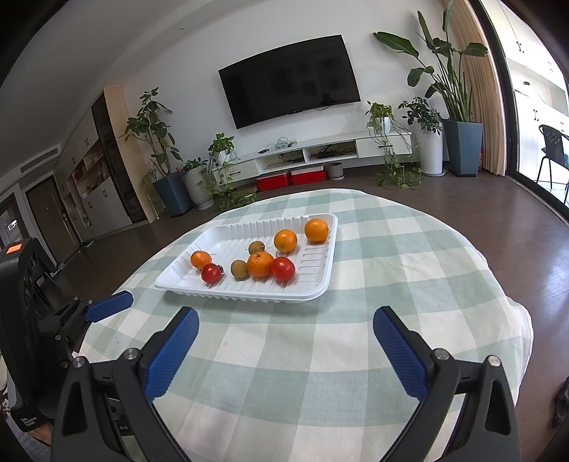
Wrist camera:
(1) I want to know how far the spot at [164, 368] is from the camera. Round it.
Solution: Approx. 7 centimetres
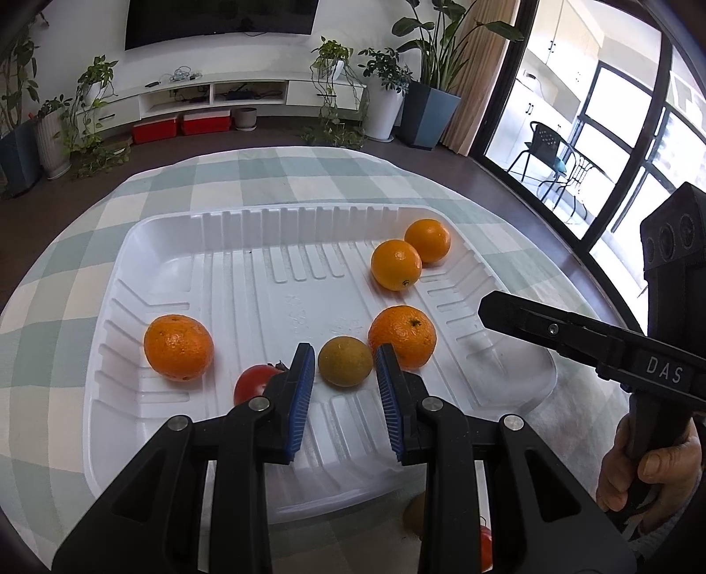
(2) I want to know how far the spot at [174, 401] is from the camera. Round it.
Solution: Approx. 11 centimetres
